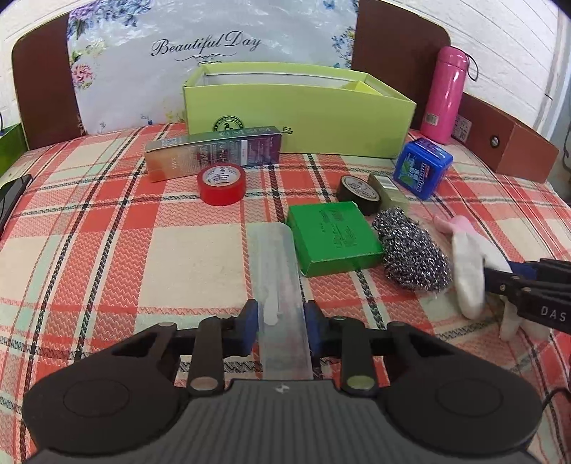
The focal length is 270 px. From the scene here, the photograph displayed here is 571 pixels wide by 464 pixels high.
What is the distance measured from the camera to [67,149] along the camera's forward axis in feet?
1.046

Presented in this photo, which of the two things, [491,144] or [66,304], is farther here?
[491,144]

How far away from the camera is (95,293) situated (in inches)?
6.35

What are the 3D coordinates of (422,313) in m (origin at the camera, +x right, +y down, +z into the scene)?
(0.106, 0.054, 0.175)

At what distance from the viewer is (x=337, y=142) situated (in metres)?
0.310

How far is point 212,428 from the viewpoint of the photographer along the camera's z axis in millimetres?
45

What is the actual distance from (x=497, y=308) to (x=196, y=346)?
0.818ft

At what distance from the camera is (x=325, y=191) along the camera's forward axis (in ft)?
0.876

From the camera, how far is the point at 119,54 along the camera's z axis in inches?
11.18

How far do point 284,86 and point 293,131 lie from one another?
5.9 centimetres

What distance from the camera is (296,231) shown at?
0.201m

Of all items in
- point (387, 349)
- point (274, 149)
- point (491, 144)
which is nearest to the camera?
point (387, 349)

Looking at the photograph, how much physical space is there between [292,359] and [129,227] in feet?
0.592

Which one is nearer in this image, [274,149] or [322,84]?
[274,149]

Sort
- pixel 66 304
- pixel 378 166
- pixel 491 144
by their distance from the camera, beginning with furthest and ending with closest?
pixel 491 144, pixel 378 166, pixel 66 304

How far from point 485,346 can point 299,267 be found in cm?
16.8

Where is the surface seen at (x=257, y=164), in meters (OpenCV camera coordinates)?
(-0.027, -0.087, 0.289)

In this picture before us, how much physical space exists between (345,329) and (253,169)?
0.762ft

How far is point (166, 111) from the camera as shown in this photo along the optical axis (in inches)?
15.10

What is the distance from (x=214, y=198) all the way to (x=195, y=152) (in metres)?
0.062

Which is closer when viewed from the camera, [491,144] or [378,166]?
[378,166]

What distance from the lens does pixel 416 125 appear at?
46.0 cm

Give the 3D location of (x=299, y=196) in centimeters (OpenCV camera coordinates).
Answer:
(1.8, -4.4, 25.7)
